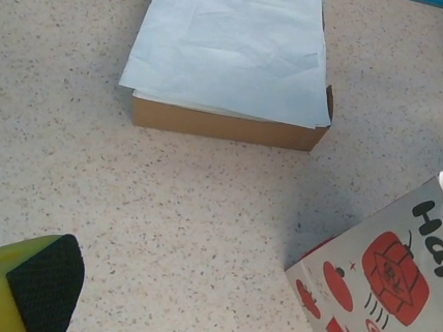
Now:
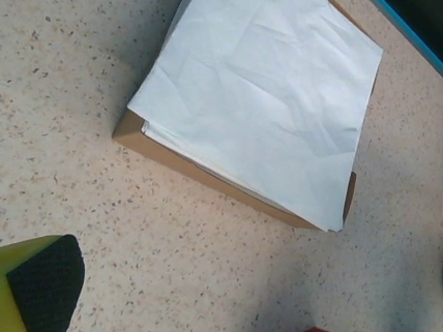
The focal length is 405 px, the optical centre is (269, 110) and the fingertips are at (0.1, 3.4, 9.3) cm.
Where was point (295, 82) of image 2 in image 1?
[244, 37]
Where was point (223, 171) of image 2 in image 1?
[204, 106]
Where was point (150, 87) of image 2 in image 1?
[130, 69]
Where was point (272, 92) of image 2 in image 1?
[227, 48]
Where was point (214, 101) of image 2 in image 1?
[180, 65]
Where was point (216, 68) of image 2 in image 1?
[176, 47]
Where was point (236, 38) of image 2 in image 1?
[186, 26]
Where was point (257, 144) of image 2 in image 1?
[224, 82]
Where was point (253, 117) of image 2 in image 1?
[214, 67]
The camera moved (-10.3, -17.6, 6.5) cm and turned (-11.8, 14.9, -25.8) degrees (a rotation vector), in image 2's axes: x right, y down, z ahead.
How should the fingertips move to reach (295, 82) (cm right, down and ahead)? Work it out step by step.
Same point in image 1: (244, 37)
Lens distortion: small
Corrected for the turn = (244, 37) rotated by (11.8, -14.9, 25.8) degrees = (191, -85)
Shift in y = -85 - 82 = -167 px
Pixels from centre = -85 - 110 = -195 px
Depth = (focal length · move down - pixels from centre · move ahead) / shift = (405 · (-17.6) - (-195) · 6.5) / (-167) = (-7128 - (-1267.5)) / (-167) = -5860.5 / (-167) = 35.1 cm
Right of the camera = (x - centre x) · depth / focal length = (295 - 269) · 35.1 / 405 = 2.3 cm
Down from the camera = (y - centre y) · depth / focal length = (82 - 110) · 35.1 / 405 = -2.4 cm
Offset = (right, down, depth) - fingertips = (2.3, -2.4, 35.1) - (0.1, 3.4, 9.3) = (2.2, -5.8, 25.8) cm
Between the fingers? no
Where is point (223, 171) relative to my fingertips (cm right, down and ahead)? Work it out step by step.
Same point in image 1: (204, 106)
Lens distortion: small
Corrected for the turn = (204, 106) rotated by (11.8, -14.9, 25.8) degrees = (117, -37)
Shift in y = -37 - 171 = -208 px
Pixels from centre = -37 - 110 = -147 px
Depth = (focal length · move down - pixels from centre · move ahead) / shift = (405 · (-17.6) - (-147) · 6.5) / (-208) = (-7128 - (-955.5)) / (-208) = -6172.5 / (-208) = 29.7 cm
Right of the camera = (x - centre x) · depth / focal length = (223 - 269) · 29.7 / 405 = -3.4 cm
Down from the camera = (y - centre y) · depth / focal length = (171 - 110) · 29.7 / 405 = 4.5 cm
Offset = (right, down, depth) - fingertips = (-3.4, 4.5, 29.7) - (0.1, 3.4, 9.3) = (-3.5, 1.1, 20.4) cm
Between the fingers? no
